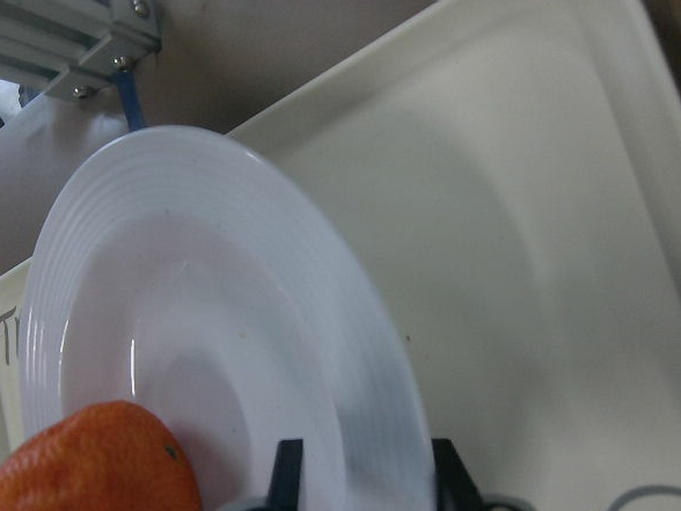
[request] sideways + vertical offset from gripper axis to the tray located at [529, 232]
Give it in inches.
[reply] 2.1 inches to the right; 2.8 inches up
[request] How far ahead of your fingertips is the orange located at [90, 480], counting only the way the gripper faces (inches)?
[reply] 0.9 inches
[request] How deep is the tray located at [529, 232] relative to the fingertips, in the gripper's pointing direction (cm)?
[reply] 1.6 centimeters
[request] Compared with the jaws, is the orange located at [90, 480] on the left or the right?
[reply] Left
